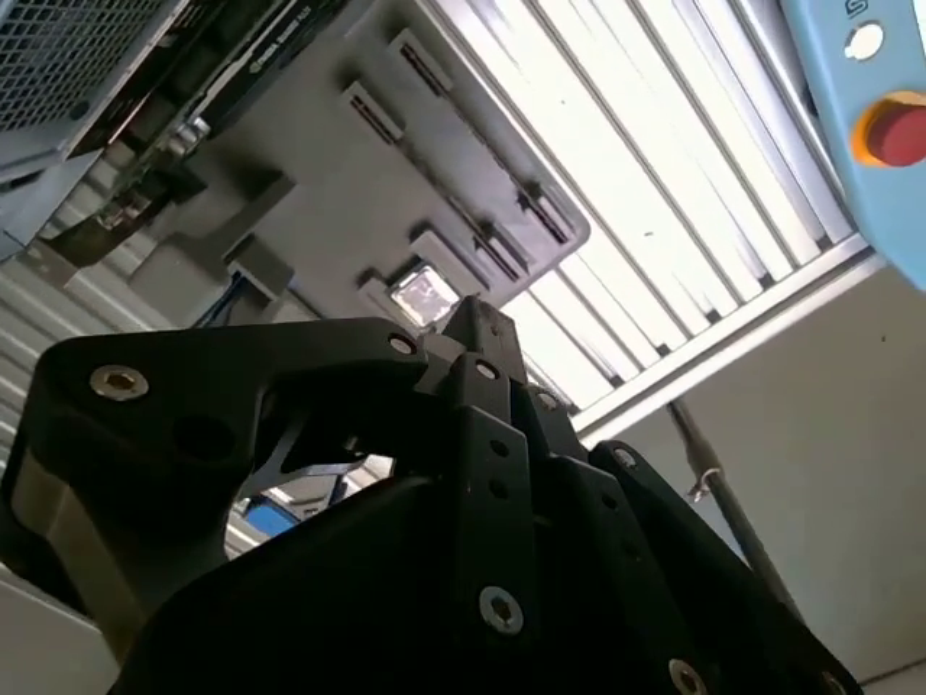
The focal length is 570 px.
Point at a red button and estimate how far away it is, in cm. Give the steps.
Location: (899, 129)
Opposite edges: (896, 103), (896, 165)
Size in the image = 165 - 103 = 62 px
Physical size: about 3.0 cm
Distance from the camera = focal length * physical size / size in the image = 570 * 3.0 / 62 = 27.6 cm
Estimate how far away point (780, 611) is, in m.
0.084
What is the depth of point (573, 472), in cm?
9.4
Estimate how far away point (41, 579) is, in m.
0.074
